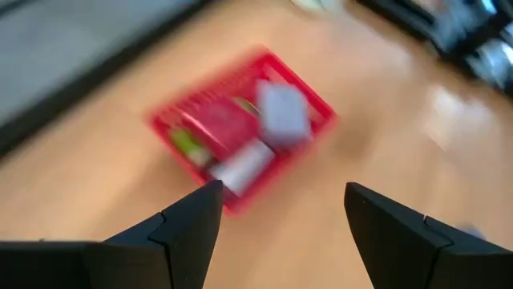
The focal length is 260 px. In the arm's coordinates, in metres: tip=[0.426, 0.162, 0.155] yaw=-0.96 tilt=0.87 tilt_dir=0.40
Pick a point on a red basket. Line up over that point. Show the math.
Red basket: pixel (323, 121)
Where the gripper would land: (230, 245)
Gap right in the picture ≈ 0.087 m
Gap up in the picture ≈ 0.121 m
Picture right, in the arm's axes = (cos(yaw), sin(yaw)) = (cos(-0.96), sin(-0.96)) = (0.574, -0.819)
Picture up, in the arm's axes = (-sin(yaw), cos(yaw)) = (0.819, 0.574)
Move = gap right × picture right + gap up × picture up = 0.087 × (0.574, -0.819) + 0.121 × (0.819, 0.574) = (0.149, -0.002) m
Goal = tip + move = (0.426, 0.162) + (0.149, -0.002) = (0.575, 0.160) m
Distance to move = √(0.149² + (-0.002)²) = 0.149 m
Lined up to begin with (within 0.02 m)? 0.149 ≥ 0.02, so no
